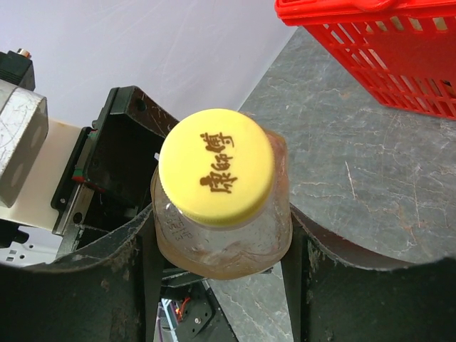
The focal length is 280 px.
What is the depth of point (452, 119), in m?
0.349
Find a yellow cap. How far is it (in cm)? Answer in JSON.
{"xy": [216, 164], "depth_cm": 6.7}
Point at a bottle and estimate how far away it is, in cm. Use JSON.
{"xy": [221, 188], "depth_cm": 6.6}
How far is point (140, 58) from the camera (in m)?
0.634
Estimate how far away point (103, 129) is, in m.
0.158
